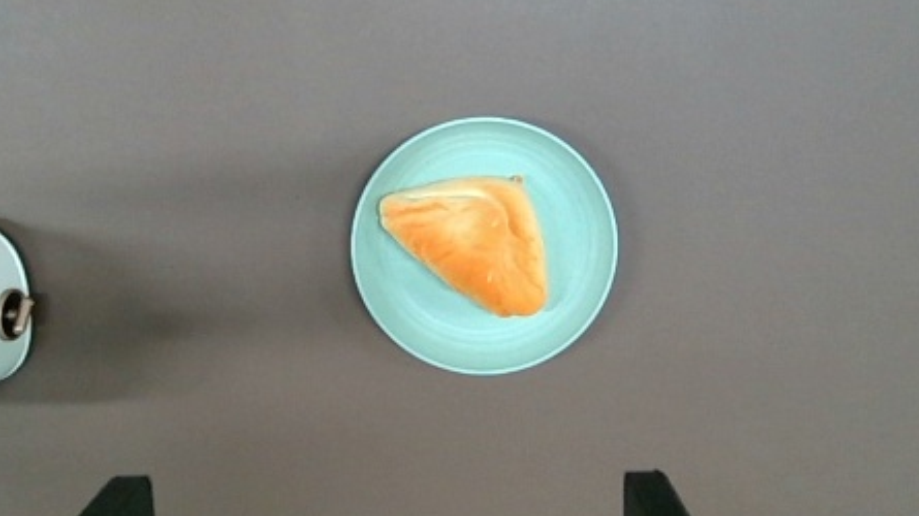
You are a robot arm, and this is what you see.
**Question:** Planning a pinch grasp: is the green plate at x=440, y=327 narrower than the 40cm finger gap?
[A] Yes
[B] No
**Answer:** [A] Yes

